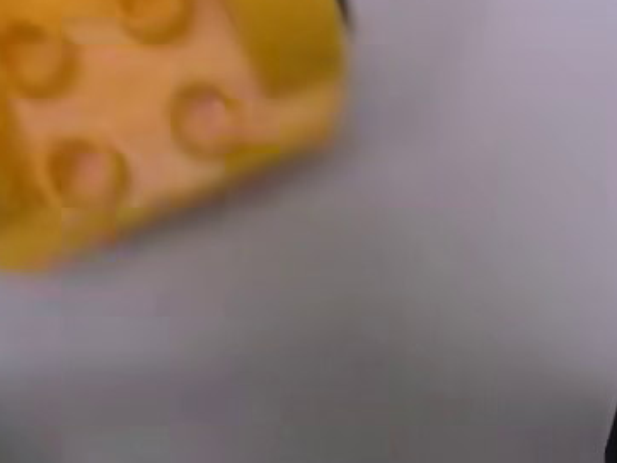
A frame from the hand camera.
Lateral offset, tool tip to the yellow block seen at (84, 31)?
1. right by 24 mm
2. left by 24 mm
2. left by 24 mm

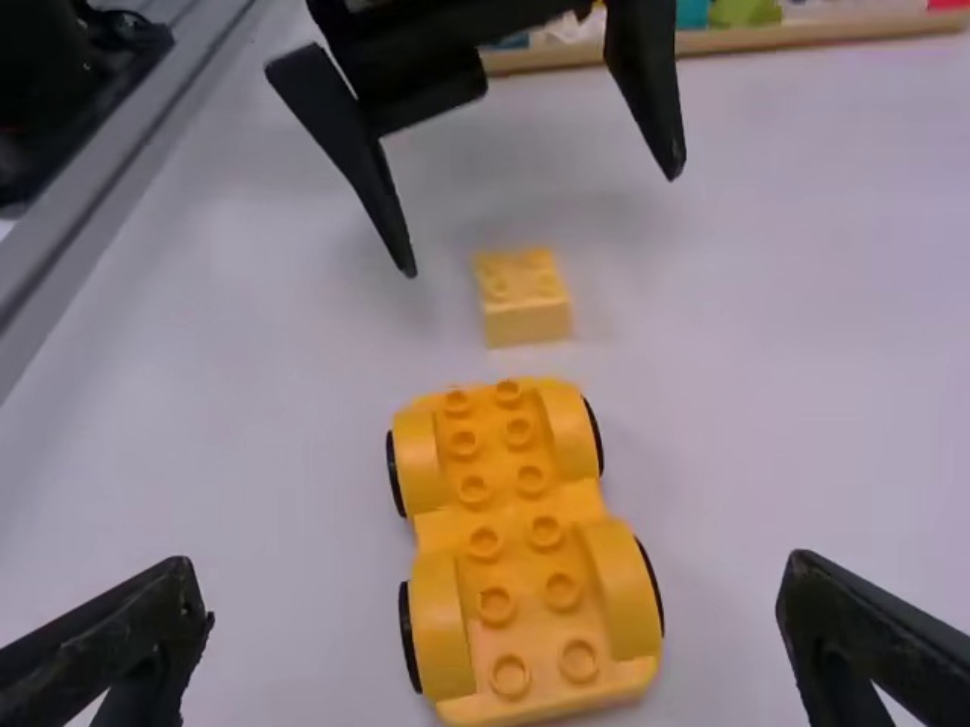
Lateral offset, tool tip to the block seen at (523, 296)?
right by 12 mm

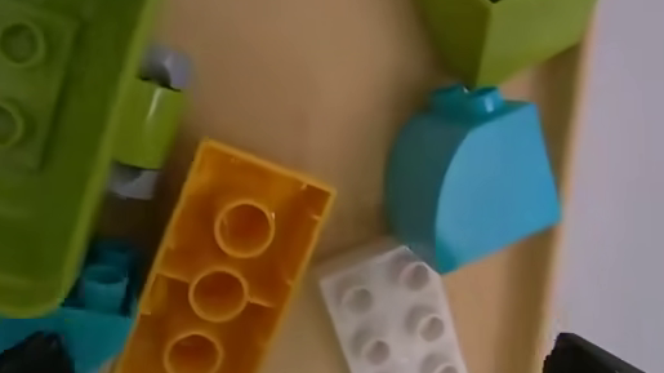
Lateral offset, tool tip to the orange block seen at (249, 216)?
left by 12 mm

